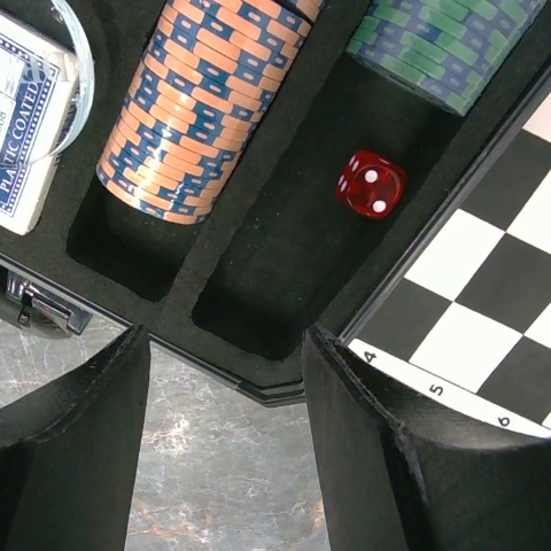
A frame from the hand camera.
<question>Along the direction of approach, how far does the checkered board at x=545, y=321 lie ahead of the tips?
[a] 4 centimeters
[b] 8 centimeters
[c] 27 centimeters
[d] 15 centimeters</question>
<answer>a</answer>
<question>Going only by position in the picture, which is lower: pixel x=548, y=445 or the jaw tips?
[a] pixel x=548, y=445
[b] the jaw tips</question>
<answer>a</answer>
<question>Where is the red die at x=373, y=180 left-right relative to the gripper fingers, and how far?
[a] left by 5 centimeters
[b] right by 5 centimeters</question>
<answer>b</answer>
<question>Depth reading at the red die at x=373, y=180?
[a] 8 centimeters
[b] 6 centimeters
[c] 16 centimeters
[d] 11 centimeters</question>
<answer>c</answer>
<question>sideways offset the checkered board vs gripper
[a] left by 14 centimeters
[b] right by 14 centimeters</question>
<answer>b</answer>
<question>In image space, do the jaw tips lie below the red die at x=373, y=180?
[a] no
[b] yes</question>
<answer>b</answer>
